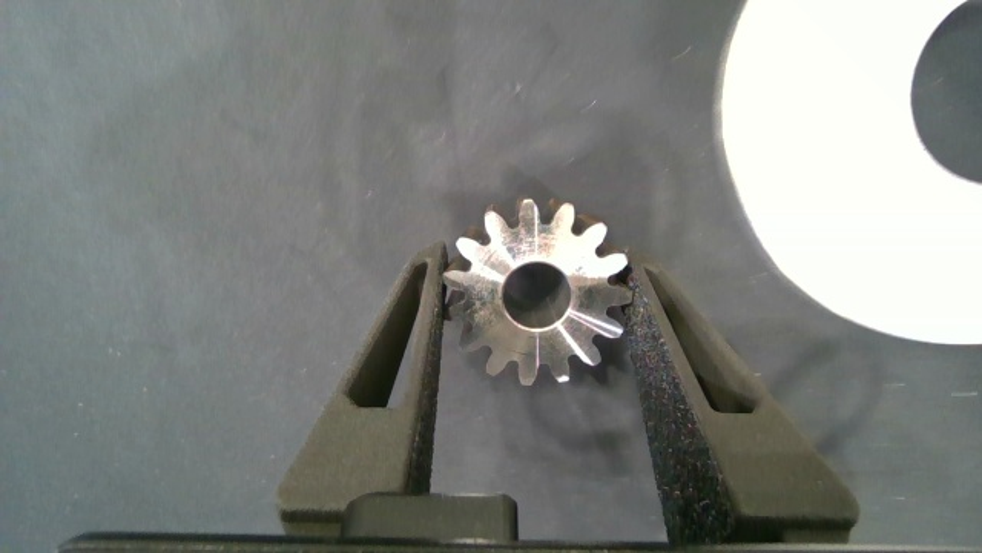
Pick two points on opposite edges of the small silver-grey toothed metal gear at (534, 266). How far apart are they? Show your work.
Physical size ~ 4.6 cm
Edges: (520, 202), (561, 382)
Size in pixels = sqrt((561 - 520)**2 + (382 - 202)**2) = 185 px
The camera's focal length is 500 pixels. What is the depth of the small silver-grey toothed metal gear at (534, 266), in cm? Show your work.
Distance from the camera = focal length * physical size / size in pixels = 500 * 4.6 / 185 = 12.4 cm
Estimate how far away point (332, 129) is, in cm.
14.8
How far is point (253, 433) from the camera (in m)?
0.164
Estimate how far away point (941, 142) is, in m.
0.139
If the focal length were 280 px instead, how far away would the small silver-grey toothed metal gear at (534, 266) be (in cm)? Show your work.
Distance from the camera = focal length * physical size / size in pixels = 280 * 4.6 / 185 = 7.0 cm
